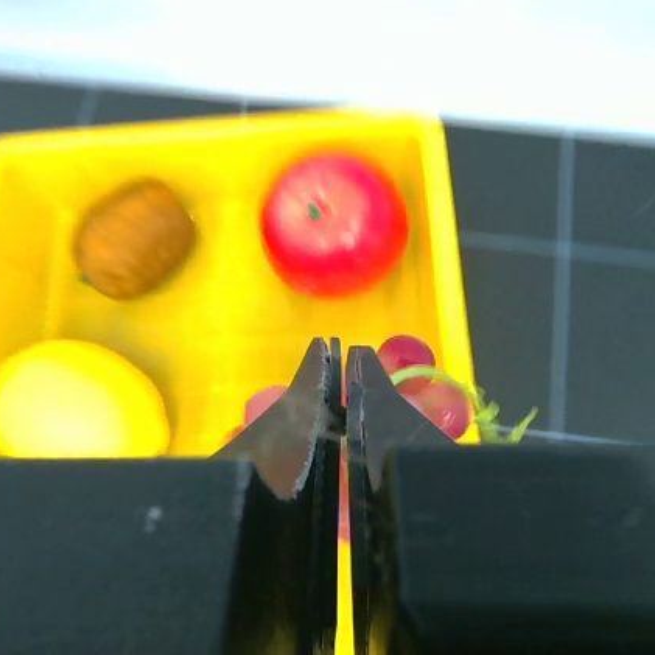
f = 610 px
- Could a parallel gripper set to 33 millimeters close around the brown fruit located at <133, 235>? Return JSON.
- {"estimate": false}
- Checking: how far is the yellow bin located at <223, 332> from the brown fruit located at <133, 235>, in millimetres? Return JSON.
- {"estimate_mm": 72}
